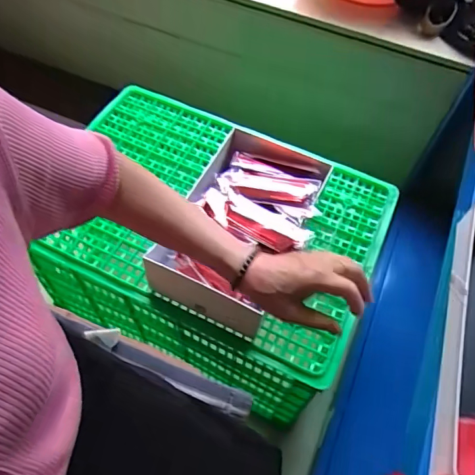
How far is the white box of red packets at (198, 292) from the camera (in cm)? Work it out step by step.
Endpoints: (267, 140), (195, 312)
Actual size: about 32.7 cm
Size in the image = sqrt((267 - 195)^2 + (312 - 140)^2) = 186 px
Focal length: about 440 px
Distance = focal length * actual size / size in the image = 440 * 32.7 / 186 = 77.4 cm
